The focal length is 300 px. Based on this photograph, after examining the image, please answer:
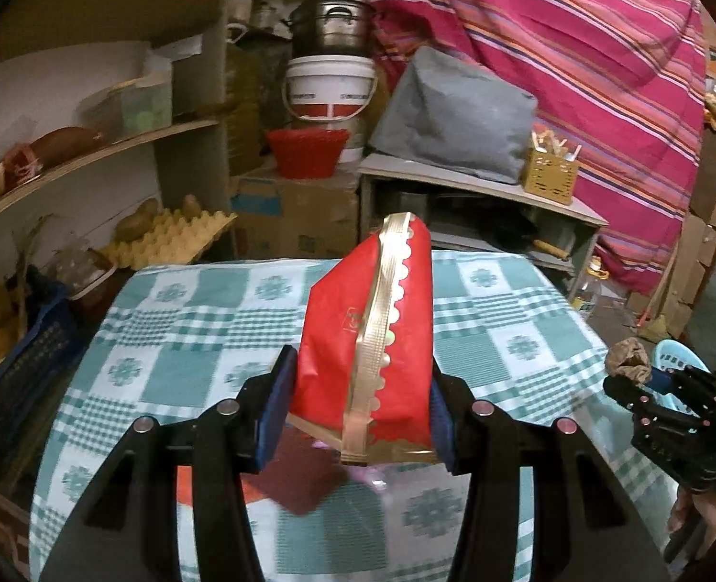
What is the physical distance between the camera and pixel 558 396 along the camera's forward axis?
25.8cm

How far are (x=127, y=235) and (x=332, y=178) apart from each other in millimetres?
552

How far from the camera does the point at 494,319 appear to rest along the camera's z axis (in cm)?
36.3

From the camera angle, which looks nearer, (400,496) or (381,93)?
(400,496)

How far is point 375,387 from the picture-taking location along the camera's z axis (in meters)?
0.091

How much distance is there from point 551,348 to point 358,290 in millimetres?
333

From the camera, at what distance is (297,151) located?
0.685m

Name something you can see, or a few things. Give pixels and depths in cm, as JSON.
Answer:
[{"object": "red bag", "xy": [340, 348], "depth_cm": 10.1}]

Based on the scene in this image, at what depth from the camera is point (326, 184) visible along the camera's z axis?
69.0 centimetres

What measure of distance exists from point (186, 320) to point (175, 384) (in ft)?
0.330

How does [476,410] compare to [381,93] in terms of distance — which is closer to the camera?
[476,410]

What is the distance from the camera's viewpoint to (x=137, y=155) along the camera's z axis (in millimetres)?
582

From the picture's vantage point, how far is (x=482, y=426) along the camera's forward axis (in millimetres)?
67

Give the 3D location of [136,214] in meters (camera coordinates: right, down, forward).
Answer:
(-0.550, -0.184, 0.562)

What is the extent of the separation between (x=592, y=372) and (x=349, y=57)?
96.1 cm

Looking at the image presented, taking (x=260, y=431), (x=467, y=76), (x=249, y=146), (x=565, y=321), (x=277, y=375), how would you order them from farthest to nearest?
(x=249, y=146), (x=467, y=76), (x=565, y=321), (x=277, y=375), (x=260, y=431)

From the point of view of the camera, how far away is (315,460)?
0.170 metres

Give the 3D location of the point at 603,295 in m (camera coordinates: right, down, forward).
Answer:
(1.410, 0.042, 1.264)
